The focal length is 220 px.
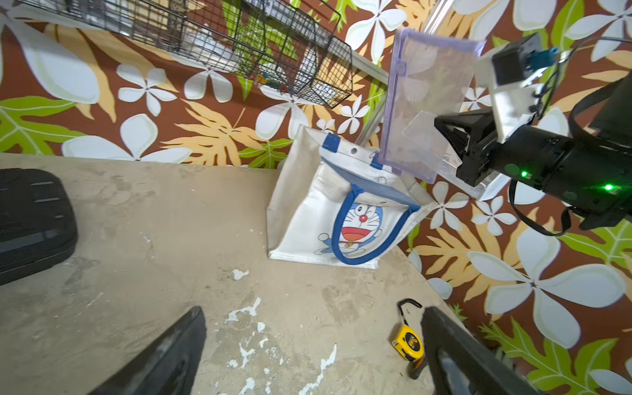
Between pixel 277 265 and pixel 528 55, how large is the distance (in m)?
0.47

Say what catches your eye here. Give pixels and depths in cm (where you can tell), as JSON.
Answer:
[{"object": "purple pencil pouch", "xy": [427, 98]}, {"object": "canvas bag", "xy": [308, 211], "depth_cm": 42.8}]

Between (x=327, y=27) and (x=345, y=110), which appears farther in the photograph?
(x=345, y=110)

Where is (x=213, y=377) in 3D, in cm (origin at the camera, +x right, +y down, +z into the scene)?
(-13.6, 22.8, 29.6)

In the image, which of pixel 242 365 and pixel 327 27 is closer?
pixel 242 365

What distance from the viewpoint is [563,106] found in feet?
1.66

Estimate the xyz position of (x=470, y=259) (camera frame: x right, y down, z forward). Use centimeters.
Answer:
(46.1, 17.9, 65.4)

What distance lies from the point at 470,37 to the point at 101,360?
39.81 inches

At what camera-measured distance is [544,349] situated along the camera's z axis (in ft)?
1.77

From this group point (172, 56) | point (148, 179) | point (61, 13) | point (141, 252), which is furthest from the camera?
point (148, 179)

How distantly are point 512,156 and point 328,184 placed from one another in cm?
24.6

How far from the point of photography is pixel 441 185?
709 mm

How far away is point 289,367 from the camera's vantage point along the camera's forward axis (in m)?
0.34

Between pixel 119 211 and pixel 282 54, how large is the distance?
46.4 cm

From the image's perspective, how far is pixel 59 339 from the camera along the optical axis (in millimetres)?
257

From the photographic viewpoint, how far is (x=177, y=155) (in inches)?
22.12

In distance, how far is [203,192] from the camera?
52.5cm

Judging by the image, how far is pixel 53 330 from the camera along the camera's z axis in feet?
0.85
